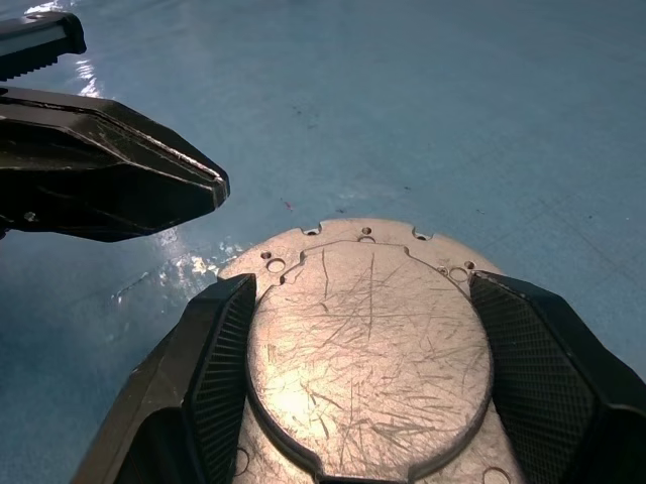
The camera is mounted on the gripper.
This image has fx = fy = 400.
From the viewpoint of this photo, the surface at 407,322 is nine centimetres away.
The surface at 198,468 appears at a camera distance of six centimetres.
In the depth comparison of the surface at 557,198 and the surface at 244,26, the closer one is the surface at 557,198.
The distance between the lens and the surface at 451,242 is twelve centimetres.
